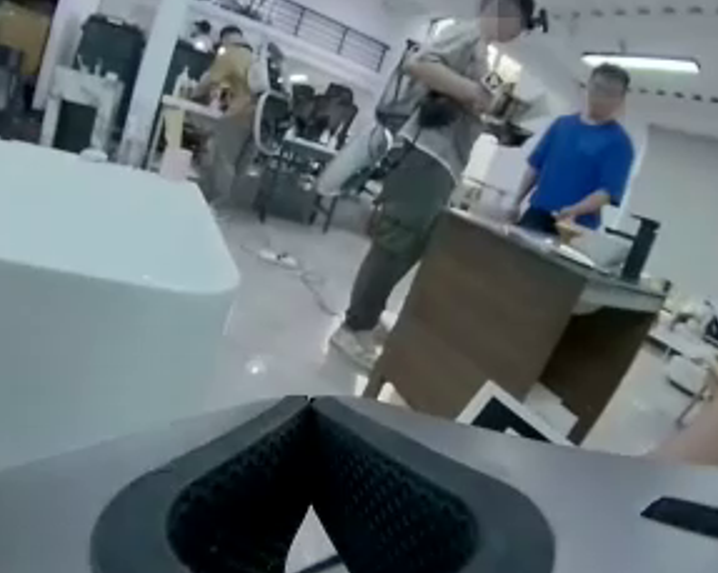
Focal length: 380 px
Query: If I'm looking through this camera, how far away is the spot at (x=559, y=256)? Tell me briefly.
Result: The depth is 0.9 meters.
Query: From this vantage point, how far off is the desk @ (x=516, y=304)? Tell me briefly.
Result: Its depth is about 0.9 meters.
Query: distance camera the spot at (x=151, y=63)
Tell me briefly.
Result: Depth: 2.3 meters.
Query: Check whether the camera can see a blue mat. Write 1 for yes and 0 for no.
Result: 0
